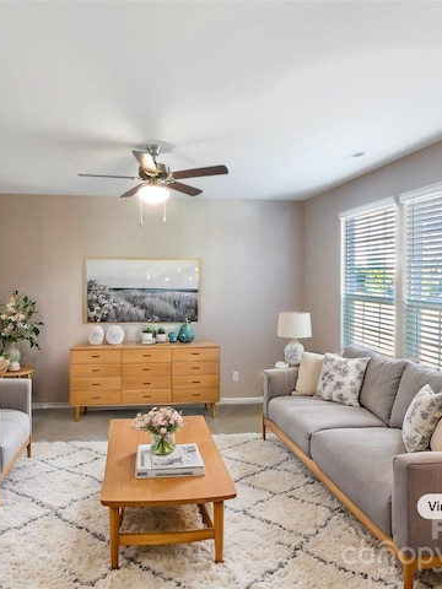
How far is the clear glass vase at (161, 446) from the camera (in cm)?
259.2
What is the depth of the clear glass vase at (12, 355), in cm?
460.9
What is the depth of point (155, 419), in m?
2.584
